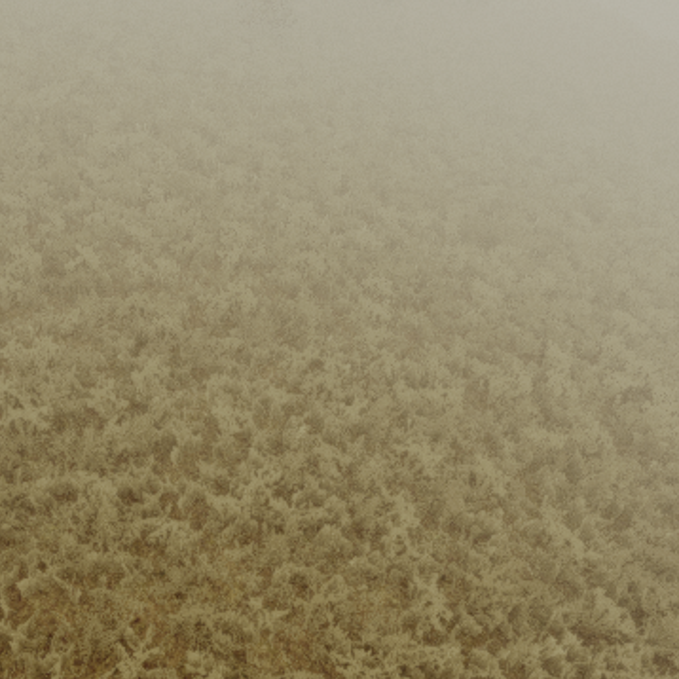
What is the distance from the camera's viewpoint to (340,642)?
6.27 metres

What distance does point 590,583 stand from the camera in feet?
26.0

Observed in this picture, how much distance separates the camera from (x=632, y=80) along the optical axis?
23380mm

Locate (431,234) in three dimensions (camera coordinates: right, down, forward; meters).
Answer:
(1.84, -2.19, 12.77)

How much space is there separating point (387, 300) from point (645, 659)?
19.5 feet

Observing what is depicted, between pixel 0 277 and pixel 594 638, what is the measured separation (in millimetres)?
8976

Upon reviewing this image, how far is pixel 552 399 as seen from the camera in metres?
9.68

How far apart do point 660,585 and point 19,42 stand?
1731 cm

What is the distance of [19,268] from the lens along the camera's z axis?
8.78m

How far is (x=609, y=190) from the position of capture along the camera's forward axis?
16299 millimetres

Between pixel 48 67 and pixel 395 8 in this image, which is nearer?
pixel 48 67

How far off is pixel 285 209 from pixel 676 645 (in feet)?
29.9

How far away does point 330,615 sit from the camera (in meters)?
6.13

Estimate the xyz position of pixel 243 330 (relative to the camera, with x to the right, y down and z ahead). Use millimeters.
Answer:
(-1455, -132, 8893)

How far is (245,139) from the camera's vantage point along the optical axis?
13428mm

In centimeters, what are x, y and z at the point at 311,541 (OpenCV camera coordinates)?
(-36, 240, 729)

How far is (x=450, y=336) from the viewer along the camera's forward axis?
34.0 ft

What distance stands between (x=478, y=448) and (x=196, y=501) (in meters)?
4.11

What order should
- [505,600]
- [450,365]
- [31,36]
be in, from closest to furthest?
[505,600]
[450,365]
[31,36]

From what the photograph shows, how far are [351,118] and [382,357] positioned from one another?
8855 mm

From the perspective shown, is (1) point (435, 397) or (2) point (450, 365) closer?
(1) point (435, 397)

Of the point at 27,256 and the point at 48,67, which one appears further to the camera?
the point at 48,67

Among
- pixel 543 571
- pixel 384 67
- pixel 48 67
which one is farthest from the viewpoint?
pixel 384 67
